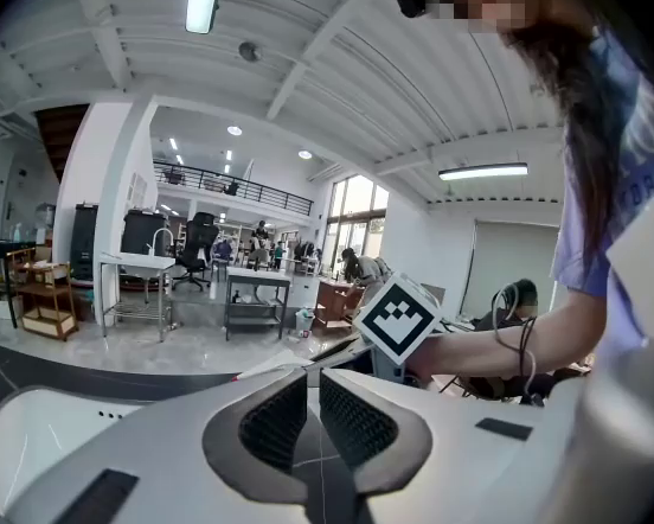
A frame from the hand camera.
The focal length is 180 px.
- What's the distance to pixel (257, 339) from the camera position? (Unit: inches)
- 73.6 inches, roughly.
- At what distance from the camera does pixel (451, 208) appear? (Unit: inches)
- That's 135.1 inches.
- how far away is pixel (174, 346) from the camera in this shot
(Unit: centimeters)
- Somewhere near 125.4 centimeters.
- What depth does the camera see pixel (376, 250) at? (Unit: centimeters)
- Somewhere near 482.1 centimeters.
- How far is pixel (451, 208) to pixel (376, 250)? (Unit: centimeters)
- About 211.4 centimeters apart.
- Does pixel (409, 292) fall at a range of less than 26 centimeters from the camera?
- yes
